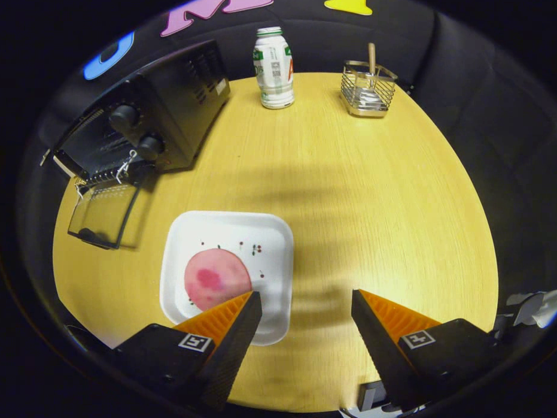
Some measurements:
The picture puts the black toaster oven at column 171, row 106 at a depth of 184 millimetres.
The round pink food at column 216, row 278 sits 199 millimetres from the camera.
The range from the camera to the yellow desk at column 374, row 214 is 206 millimetres.
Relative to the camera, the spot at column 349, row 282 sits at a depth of 178 millimetres.
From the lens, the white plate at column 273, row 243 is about 212 millimetres away.
